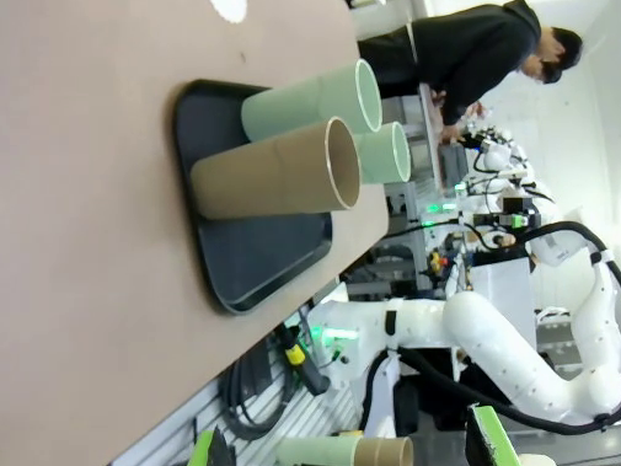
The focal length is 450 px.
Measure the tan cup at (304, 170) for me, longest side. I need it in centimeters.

16.6 centimetres

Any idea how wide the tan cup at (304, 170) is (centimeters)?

7.0 centimetres

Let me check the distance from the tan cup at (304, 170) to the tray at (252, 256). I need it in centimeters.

19.0 centimetres

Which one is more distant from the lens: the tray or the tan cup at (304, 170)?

the tray

